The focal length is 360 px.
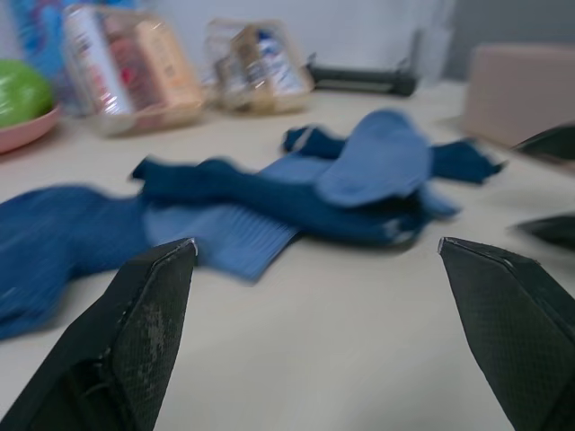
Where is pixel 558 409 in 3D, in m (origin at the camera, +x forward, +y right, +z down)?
(0.058, 0.045, 0.032)

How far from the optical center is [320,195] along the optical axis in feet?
0.850

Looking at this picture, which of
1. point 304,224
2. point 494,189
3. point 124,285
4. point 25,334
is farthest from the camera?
point 494,189

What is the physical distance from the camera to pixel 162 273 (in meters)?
0.075

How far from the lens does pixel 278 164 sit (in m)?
0.320

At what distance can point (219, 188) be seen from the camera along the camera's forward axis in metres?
0.228

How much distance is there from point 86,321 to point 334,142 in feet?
1.017

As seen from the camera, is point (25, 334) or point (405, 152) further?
point (405, 152)

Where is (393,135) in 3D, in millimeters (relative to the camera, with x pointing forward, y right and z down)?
(364, 111, -82)

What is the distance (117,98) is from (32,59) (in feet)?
0.446

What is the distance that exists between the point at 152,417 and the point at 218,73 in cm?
48.1

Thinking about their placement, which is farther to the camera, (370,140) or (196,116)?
(196,116)

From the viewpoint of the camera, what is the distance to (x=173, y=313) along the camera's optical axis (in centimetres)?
8.2

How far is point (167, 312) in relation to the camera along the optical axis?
7.8 cm

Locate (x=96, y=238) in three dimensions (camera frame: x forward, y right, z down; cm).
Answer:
(19.9, -10.5, 1.3)

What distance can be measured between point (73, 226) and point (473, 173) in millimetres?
309

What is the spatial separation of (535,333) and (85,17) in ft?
1.553

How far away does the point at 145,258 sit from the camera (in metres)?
0.078

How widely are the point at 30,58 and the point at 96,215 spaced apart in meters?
0.326

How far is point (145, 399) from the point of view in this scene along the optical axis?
2.59 inches

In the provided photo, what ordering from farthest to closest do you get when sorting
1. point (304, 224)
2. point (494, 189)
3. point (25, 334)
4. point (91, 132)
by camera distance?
point (91, 132)
point (494, 189)
point (304, 224)
point (25, 334)

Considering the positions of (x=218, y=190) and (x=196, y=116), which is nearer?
(x=218, y=190)

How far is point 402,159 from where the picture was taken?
0.320m
